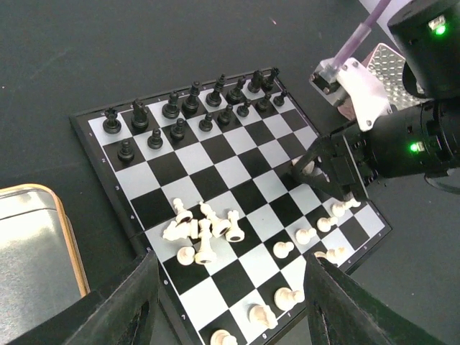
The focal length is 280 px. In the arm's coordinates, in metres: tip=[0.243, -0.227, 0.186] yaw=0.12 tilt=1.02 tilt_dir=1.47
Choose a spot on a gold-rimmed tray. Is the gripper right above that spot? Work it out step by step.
Gold-rimmed tray: at (32, 244)
Where the gripper would land: (164, 310)
Offset right in the picture: about -0.112 m
Offset up in the picture: about 0.045 m
Picture right, in the arm's axes = (cos(yaw), sin(yaw)) = (cos(0.12), sin(0.12)) = (0.993, 0.120)
Picture up, in the arm's axes = (-sin(yaw), cos(yaw)) = (-0.120, 0.993)
Move = offset right * picture right + offset up * picture up = -0.112 * (0.993, 0.120) + 0.045 * (-0.120, 0.993) = (-0.117, 0.031) m
Goal = tip + move = (0.243, -0.227) + (-0.117, 0.031) = (0.126, -0.196) m
Length of the move = sqrt((-0.117)^2 + 0.031^2) = 0.121 m
Lined up (within 0.02 m)? 0.121 >= 0.02, so no
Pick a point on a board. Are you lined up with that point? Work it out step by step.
Board: at (237, 172)
Where the gripper would land: (164, 310)
Offset right in the picture: about 0.059 m
Offset up in the picture: about 0.140 m
Picture right, in the arm's axes = (cos(yaw), sin(yaw)) = (cos(0.12), sin(0.12)) = (0.993, 0.120)
Picture up, in the arm's axes = (-sin(yaw), cos(yaw)) = (-0.120, 0.993)
Move = offset right * picture right + offset up * picture up = 0.059 * (0.993, 0.120) + 0.140 * (-0.120, 0.993) = (0.042, 0.146) m
Goal = tip + move = (0.243, -0.227) + (0.042, 0.146) = (0.285, -0.081) m
Length of the move = sqrt(0.042^2 + 0.146^2) = 0.152 m
Lined up (within 0.02 m)? 0.152 >= 0.02, so no
